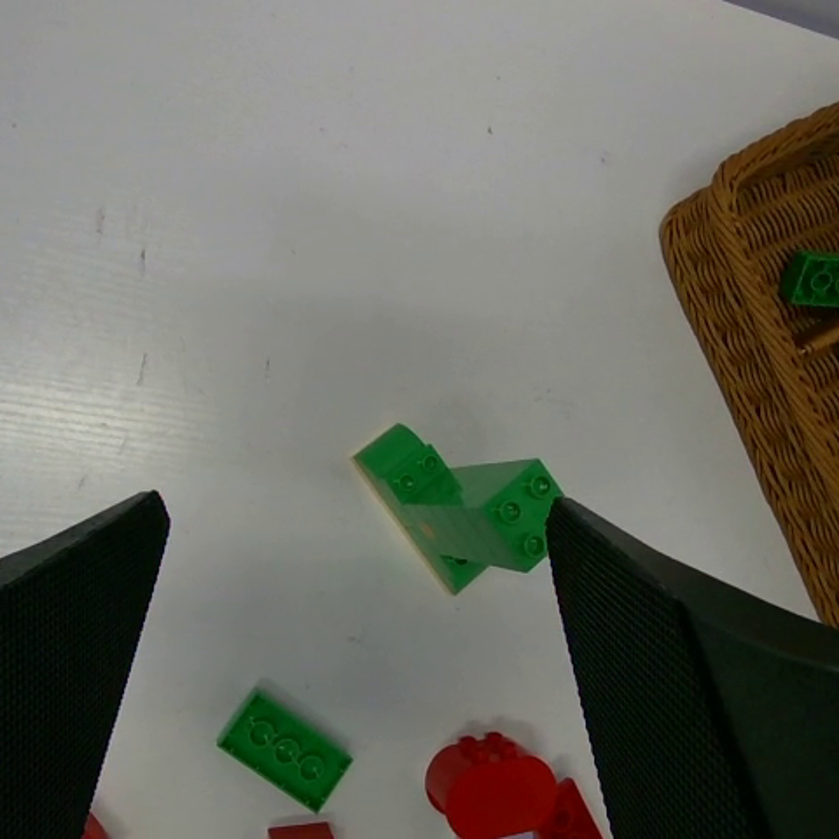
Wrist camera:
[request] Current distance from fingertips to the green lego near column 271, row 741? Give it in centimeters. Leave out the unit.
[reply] 24.5
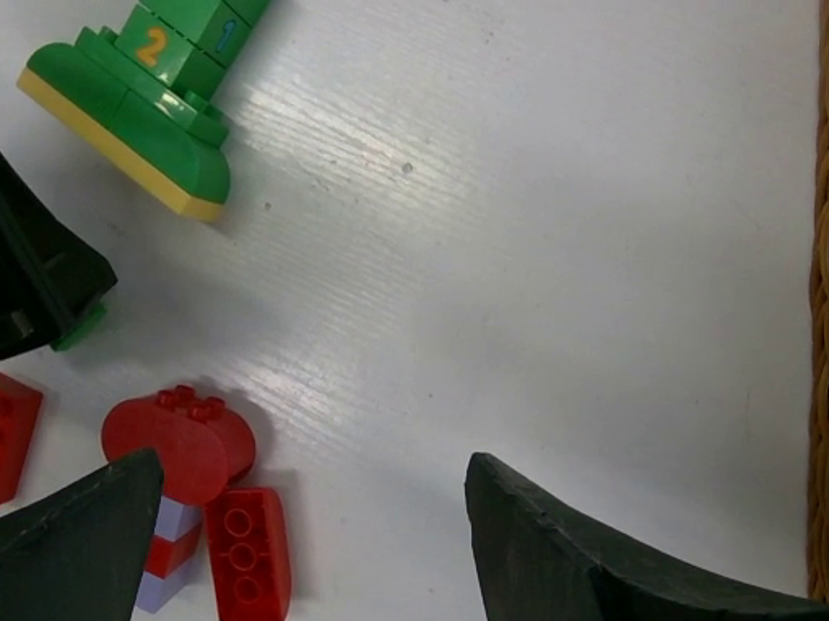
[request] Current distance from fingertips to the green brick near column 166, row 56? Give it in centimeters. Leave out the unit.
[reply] 19.2
